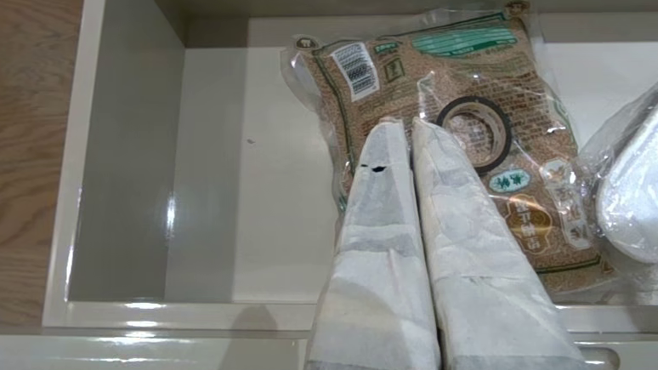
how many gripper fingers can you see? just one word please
two
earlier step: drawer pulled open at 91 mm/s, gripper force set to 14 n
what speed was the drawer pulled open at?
it was pulled open at 91 mm/s.
Which of these is closer to the viewer: point (195, 111) or the tape roll at (507, 134)?
the tape roll at (507, 134)
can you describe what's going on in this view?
a gripper with two fingers wrapped in whitish material is reaching over an open, light-coloured drawer. inside there's a brown printed plastic package with a dark ring-shaped roll on it, and something white in clear plastic sits off to the right. a wooden surface shows along the left edge.
I want to know how far the brown printed bag at (410, 64) is from the camera. No need to be exact.
approx. 18 inches
Find the distance between the brown printed bag at (410, 64) and point (293, 275). No need to be exact.
approx. 8 inches
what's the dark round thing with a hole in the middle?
it looks like a roll of tape.
